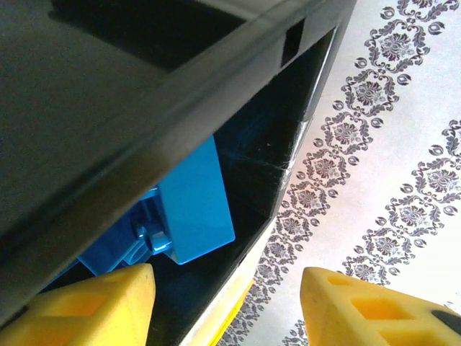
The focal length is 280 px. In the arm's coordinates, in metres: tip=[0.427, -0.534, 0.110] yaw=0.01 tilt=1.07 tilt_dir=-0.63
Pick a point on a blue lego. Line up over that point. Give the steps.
Blue lego: pixel (181, 220)
Where the gripper would land: (169, 236)
Error right in the image ≈ 0.007 m
Error up in the image ≈ 0.003 m
Image right, in the arm's axes = (cos(yaw), sin(yaw)) = (cos(0.01), sin(0.01)) = (1.000, 0.010)
Image up, in the arm's axes = (-sin(yaw), cos(yaw)) = (-0.010, 1.000)
Move = error right × image right + error up × image up = 0.007 × (1.000, 0.010) + 0.003 × (-0.010, 1.000) = (0.007, 0.003) m
New position = tip + move = (0.427, -0.534) + (0.007, 0.003) = (0.434, -0.531) m
Length of the move = √(0.007² + 0.003²) = 0.008 m
Lined up to begin with (within 0.02 m)? 0.008 < 0.02, so yes
